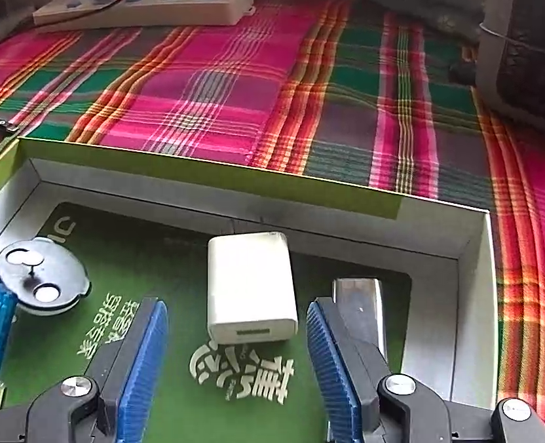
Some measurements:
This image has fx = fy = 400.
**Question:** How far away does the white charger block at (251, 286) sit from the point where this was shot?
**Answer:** Around 14.8 cm.

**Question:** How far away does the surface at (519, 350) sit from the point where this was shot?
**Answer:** Around 14.8 cm.

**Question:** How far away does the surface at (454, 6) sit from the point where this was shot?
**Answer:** Around 32.4 cm.

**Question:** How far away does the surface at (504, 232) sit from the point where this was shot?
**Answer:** Around 19.0 cm.

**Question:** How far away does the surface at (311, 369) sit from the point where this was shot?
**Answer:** Around 14.8 cm.

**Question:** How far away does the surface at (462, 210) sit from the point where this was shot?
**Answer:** Around 15.2 cm.

